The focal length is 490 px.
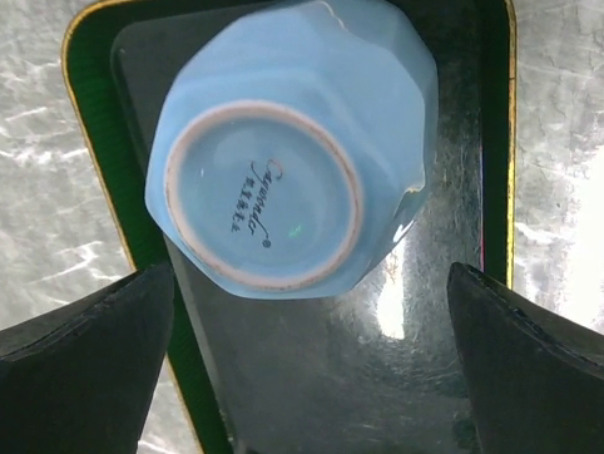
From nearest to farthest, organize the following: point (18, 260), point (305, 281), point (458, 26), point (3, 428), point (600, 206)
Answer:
1. point (3, 428)
2. point (305, 281)
3. point (458, 26)
4. point (600, 206)
5. point (18, 260)

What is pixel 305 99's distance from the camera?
0.101 metres

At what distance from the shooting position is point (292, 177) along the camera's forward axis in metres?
0.110

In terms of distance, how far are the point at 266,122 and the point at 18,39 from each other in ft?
0.634

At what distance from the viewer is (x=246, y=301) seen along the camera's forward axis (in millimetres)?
276

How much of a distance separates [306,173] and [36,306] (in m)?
0.275

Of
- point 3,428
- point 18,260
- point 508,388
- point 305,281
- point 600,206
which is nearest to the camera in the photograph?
point 3,428

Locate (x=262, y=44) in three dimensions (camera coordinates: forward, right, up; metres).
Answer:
(0.111, -0.009, 0.041)

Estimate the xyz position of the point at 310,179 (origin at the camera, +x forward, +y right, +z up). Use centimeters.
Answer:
(10.8, 0.2, 1.0)

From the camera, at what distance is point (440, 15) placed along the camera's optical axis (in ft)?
0.612

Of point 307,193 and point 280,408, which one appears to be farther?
point 280,408

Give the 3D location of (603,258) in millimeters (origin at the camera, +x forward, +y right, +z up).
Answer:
(220, 140, -15)

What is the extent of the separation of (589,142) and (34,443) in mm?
212

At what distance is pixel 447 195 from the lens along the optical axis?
220 mm

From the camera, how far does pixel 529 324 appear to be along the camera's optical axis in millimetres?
94

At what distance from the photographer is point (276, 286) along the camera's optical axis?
124 millimetres

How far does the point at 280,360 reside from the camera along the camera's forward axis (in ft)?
0.955

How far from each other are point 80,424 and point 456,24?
0.179 m

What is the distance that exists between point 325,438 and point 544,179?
20.8cm

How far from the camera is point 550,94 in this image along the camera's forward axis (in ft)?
0.633

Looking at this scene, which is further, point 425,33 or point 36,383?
point 425,33

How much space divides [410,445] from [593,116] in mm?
216

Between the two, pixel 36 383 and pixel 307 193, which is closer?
pixel 36 383
